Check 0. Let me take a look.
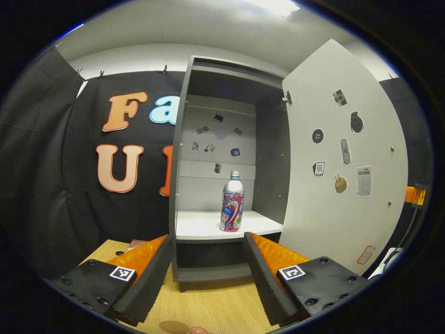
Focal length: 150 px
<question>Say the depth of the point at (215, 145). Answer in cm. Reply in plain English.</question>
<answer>The z-distance from the camera to the point at (215, 145) is 66.8 centimeters.</answer>
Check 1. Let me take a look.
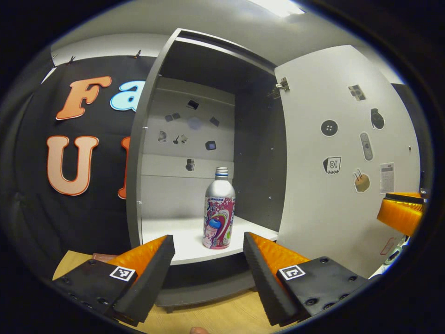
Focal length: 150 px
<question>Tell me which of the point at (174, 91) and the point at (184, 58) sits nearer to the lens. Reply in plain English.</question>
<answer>From the camera's viewpoint, the closer of the point at (174, 91) and the point at (184, 58) is the point at (184, 58).</answer>
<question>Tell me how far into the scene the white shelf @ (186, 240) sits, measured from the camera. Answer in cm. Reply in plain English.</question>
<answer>As far as I can tell, the white shelf @ (186, 240) is 30.4 centimeters from the camera.</answer>
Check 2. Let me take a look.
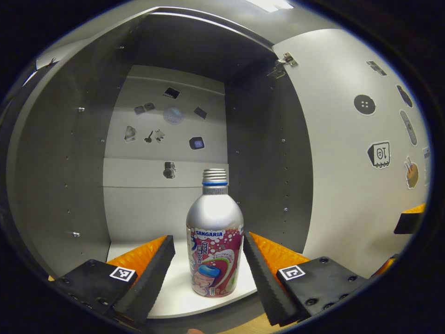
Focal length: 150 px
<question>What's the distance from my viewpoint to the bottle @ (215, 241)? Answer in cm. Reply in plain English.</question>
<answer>The distance from the camera to the bottle @ (215, 241) is 12.7 centimeters.</answer>
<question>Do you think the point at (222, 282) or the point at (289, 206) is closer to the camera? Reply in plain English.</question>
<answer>In this photo, of the point at (222, 282) and the point at (289, 206), the one closer to the camera is the point at (222, 282).</answer>
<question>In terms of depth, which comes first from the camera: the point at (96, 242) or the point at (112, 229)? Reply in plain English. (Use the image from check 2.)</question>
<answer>Between the point at (96, 242) and the point at (112, 229), the one more in the foreground is the point at (96, 242).</answer>
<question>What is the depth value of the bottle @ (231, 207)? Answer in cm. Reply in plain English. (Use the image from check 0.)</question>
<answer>Along the camera's viewing axis, the bottle @ (231, 207) is 40.0 centimeters out.</answer>
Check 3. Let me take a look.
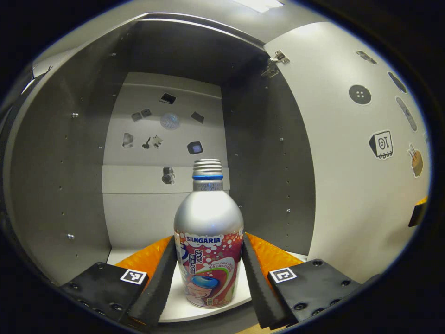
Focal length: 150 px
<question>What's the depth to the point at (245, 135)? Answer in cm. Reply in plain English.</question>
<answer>The camera sees the point at (245, 135) at a depth of 38.8 centimeters.</answer>
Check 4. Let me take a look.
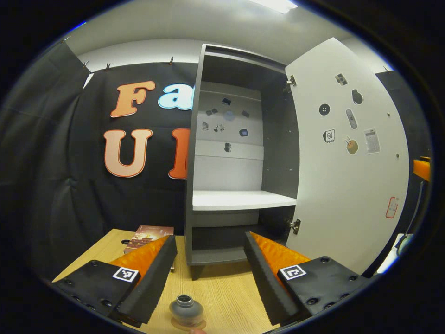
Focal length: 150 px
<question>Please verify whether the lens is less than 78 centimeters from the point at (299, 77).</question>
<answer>yes</answer>
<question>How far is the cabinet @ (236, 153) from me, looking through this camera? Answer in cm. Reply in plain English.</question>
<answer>The cabinet @ (236, 153) is at a depth of 67.5 centimeters.</answer>
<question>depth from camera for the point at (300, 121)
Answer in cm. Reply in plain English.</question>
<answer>Seen from the camera, the point at (300, 121) lies at a depth of 44.6 centimeters.</answer>
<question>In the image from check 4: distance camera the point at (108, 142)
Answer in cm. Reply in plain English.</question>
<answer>Looking through the camera, the point at (108, 142) is about 66.2 centimeters away.</answer>
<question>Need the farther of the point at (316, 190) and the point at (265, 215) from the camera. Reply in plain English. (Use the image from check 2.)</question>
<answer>Measured from the camera, the farther of the point at (316, 190) and the point at (265, 215) is the point at (265, 215).</answer>
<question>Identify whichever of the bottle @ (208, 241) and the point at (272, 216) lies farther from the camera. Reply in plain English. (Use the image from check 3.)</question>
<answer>Depth comparison of the bottle @ (208, 241) and the point at (272, 216): the farther is the point at (272, 216).</answer>
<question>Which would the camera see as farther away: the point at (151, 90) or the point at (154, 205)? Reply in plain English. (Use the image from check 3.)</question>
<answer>Out of the point at (151, 90) and the point at (154, 205), the one further from the camera is the point at (151, 90).</answer>
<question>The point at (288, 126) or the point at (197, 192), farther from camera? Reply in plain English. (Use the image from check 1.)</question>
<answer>Given the point at (288, 126) and the point at (197, 192), the farther one from the lens is the point at (197, 192).</answer>
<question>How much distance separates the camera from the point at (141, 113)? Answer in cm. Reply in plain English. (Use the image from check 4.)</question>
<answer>The camera sees the point at (141, 113) at a depth of 72.5 centimeters.</answer>
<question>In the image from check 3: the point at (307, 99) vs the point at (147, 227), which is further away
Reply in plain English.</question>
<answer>Between the point at (307, 99) and the point at (147, 227), the greater distance from the camera belongs to the point at (147, 227).</answer>
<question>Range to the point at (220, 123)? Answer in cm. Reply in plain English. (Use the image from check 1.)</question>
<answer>The point at (220, 123) is at a depth of 59.3 centimeters.</answer>
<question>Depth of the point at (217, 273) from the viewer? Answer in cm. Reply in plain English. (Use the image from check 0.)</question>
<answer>Relative to the camera, the point at (217, 273) sits at a depth of 37.9 centimeters.</answer>
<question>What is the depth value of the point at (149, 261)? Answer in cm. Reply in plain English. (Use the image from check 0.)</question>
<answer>The camera is separated from the point at (149, 261) by 8.1 centimeters.</answer>
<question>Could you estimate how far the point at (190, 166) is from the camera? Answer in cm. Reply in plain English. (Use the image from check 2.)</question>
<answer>Along the camera's viewing axis, the point at (190, 166) is 38.7 centimeters out.</answer>
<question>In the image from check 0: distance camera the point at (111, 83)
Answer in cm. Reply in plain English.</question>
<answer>Seen from the camera, the point at (111, 83) lies at a depth of 69.4 centimeters.</answer>
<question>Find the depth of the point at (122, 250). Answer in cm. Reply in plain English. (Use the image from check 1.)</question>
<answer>The image puts the point at (122, 250) at a depth of 46.9 centimeters.</answer>
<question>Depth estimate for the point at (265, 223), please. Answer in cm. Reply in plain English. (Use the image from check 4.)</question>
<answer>The distance from the camera to the point at (265, 223) is 60.4 centimeters.</answer>
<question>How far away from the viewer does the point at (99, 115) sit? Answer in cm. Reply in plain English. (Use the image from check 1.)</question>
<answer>In camera coordinates, the point at (99, 115) has a depth of 46.9 centimeters.</answer>
